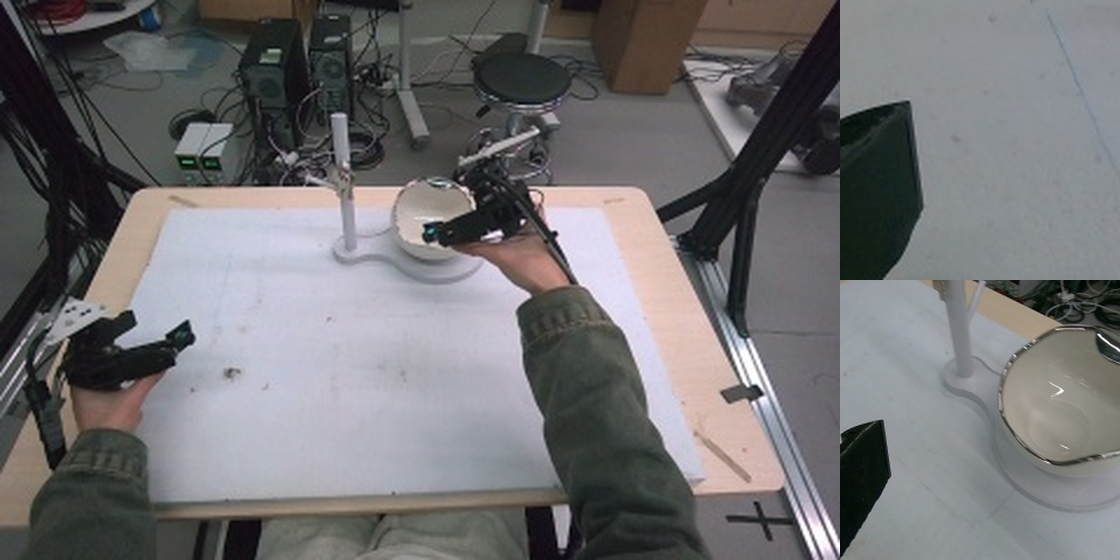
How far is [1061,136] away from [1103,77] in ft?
0.162

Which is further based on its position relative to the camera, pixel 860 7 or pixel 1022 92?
pixel 860 7

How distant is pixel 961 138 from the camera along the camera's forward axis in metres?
0.206

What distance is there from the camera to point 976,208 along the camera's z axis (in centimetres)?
18.3

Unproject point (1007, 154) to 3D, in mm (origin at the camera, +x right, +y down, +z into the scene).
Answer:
(12, 6, 201)

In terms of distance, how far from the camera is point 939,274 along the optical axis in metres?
0.166

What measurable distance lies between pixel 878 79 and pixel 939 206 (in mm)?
77

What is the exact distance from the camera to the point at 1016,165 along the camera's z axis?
0.645ft

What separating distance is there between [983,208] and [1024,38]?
11.0 cm

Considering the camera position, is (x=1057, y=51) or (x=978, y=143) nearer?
(x=978, y=143)

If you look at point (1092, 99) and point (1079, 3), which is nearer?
point (1092, 99)

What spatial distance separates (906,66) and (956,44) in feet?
0.097

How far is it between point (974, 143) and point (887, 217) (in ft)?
0.402

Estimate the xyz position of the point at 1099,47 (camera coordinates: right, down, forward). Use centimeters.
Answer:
(6.5, -5.1, 25.3)

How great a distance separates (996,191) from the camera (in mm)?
188

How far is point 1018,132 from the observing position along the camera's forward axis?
0.685ft

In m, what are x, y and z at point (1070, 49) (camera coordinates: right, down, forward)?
(0.049, -0.049, 0.251)

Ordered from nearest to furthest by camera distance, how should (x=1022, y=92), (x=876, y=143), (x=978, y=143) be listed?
(x=876, y=143), (x=978, y=143), (x=1022, y=92)

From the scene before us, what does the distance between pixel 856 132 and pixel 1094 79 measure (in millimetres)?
174

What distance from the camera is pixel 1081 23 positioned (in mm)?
269

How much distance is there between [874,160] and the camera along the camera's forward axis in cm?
7.9

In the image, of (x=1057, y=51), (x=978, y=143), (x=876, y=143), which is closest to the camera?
(x=876, y=143)

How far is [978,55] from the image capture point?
0.245m
